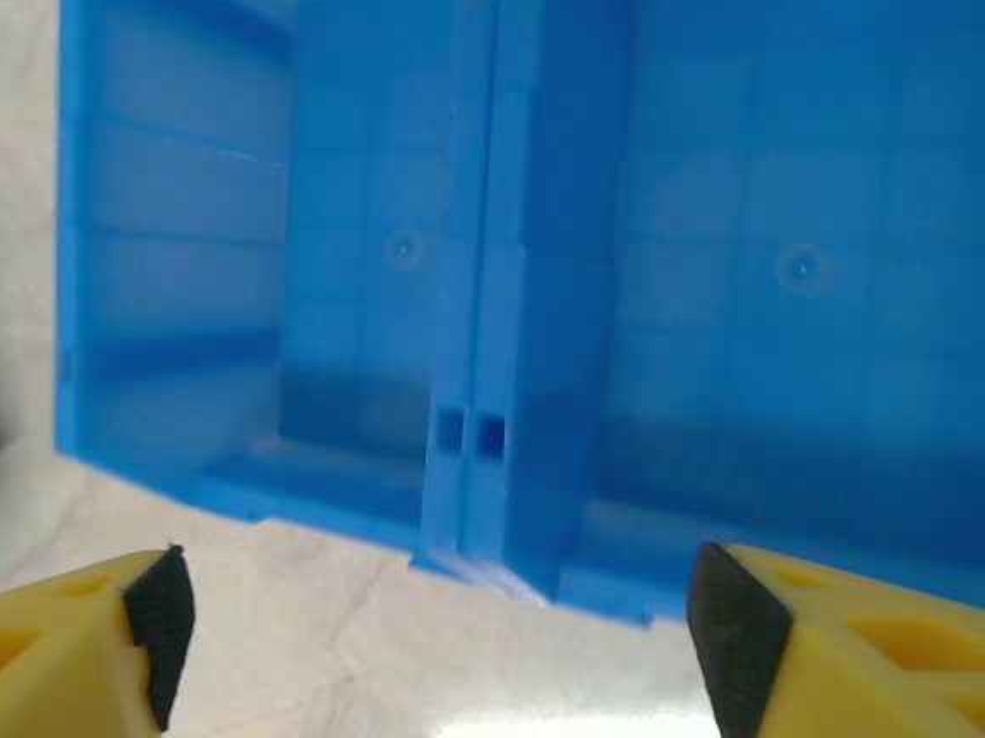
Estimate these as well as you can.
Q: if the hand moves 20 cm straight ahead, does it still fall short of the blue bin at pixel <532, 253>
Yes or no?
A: No.
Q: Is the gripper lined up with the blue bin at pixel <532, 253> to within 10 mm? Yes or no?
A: No.
